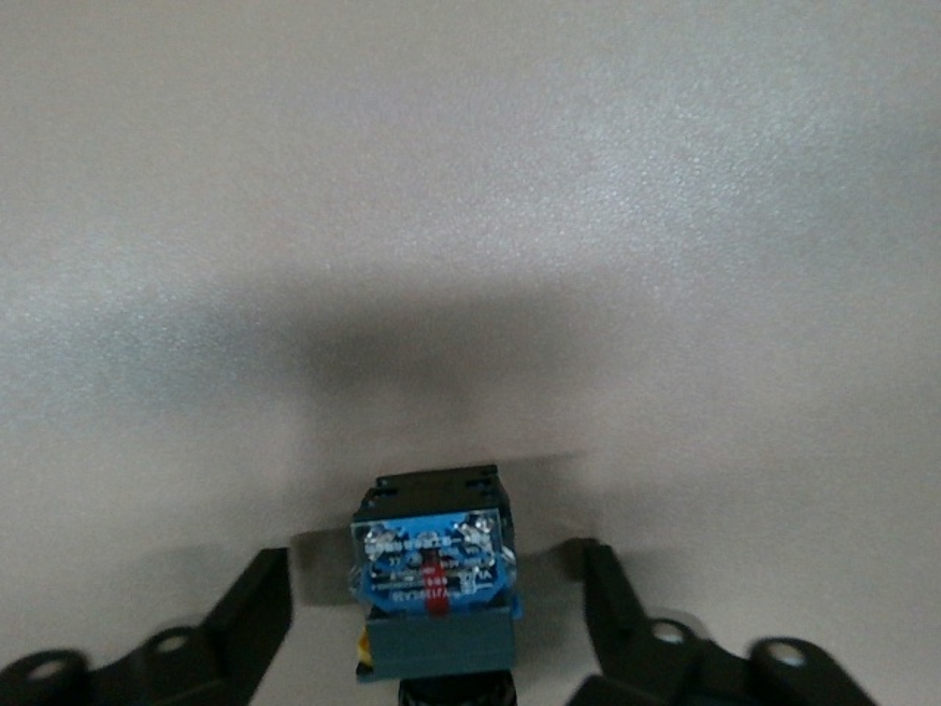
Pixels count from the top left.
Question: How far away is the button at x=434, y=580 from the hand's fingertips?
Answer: It measures 3.9 centimetres.

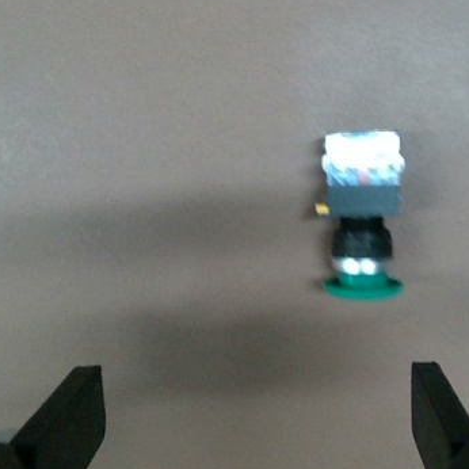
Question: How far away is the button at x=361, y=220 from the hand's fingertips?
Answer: It measures 9.9 centimetres.

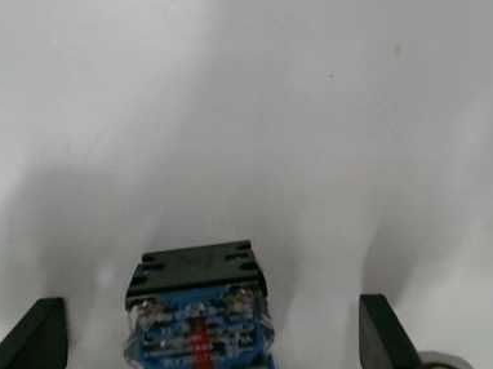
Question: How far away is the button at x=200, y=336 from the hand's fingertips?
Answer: It measures 4.0 centimetres.

